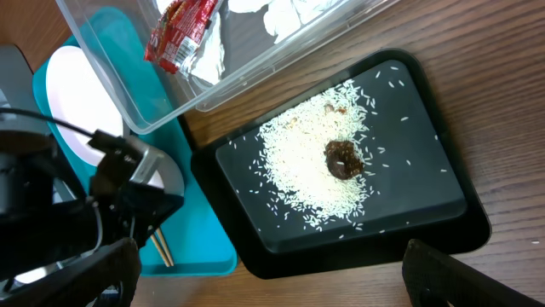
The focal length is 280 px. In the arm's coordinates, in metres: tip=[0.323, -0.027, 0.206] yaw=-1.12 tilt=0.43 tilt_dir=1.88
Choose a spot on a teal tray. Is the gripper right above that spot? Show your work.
Teal tray: pixel (201, 247)
Where the gripper would land: (358, 117)
Offset right in the picture ≈ -0.221 m
Offset up in the picture ≈ -0.241 m
Picture right, in the arm's axes = (cos(yaw), sin(yaw)) = (cos(-1.12), sin(-1.12)) = (0.436, -0.900)
Picture up, in the arm's axes = (-sin(yaw), cos(yaw)) = (0.900, 0.436)
Move = offset right × picture right + offset up × picture up = -0.221 × (0.436, -0.900) + (-0.241) × (0.900, 0.436) = (-0.313, 0.094) m
Goal = tip + move = (0.323, -0.027) + (-0.313, 0.094) = (0.010, 0.067) m
Distance to move = √((-0.313)² + 0.094²) = 0.327 m
Lined up (within 0.02 m)? 0.327 ≥ 0.02, so no
